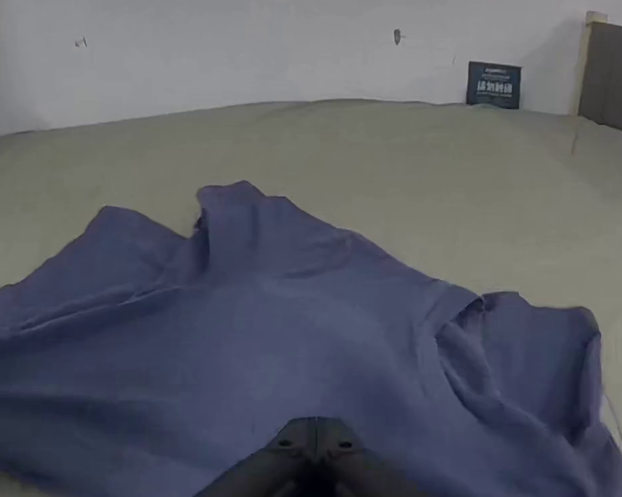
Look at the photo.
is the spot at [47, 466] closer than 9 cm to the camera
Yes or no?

no

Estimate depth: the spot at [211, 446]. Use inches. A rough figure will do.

9 in

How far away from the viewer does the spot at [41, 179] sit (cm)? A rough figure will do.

65 cm

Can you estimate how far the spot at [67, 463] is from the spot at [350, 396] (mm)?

212 mm

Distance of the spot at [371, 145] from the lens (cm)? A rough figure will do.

68 cm

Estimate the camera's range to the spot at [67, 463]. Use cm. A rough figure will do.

21 cm

